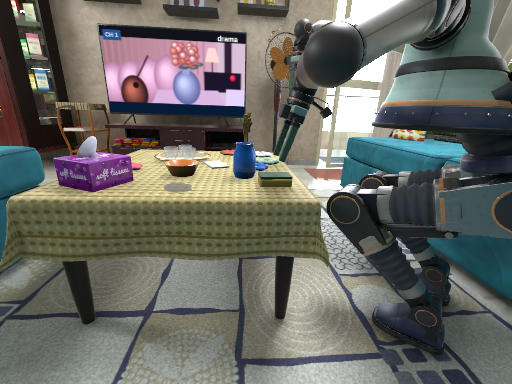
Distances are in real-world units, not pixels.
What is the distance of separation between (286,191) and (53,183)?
63.6 centimetres

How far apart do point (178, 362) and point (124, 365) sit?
0.14 metres

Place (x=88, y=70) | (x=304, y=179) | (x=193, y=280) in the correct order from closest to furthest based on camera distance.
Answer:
(x=193, y=280)
(x=304, y=179)
(x=88, y=70)

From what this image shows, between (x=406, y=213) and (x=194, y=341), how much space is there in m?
0.68

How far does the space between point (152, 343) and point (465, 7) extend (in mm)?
1096

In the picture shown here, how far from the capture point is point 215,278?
93.8 cm

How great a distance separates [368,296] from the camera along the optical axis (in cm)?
87.3

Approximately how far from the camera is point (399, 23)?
0.37m

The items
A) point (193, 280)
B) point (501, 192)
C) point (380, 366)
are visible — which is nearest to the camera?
point (501, 192)

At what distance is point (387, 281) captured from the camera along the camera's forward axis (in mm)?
957

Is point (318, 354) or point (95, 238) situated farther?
point (318, 354)

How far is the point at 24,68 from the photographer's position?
2157mm

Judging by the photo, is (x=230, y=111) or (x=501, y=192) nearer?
(x=501, y=192)

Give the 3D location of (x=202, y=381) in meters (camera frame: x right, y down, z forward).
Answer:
(-0.131, 0.463, 0.578)

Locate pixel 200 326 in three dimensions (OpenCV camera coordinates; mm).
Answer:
(-170, 413, 726)

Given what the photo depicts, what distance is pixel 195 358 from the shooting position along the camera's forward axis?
24.86 inches

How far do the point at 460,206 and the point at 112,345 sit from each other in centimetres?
95.6

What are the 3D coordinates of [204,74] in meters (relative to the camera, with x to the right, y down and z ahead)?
(-0.527, -1.202, 2.419)

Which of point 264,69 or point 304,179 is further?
point 264,69

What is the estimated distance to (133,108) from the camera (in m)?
2.48

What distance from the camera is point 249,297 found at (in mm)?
848

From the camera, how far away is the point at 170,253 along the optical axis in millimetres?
596

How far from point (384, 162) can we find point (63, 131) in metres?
3.00
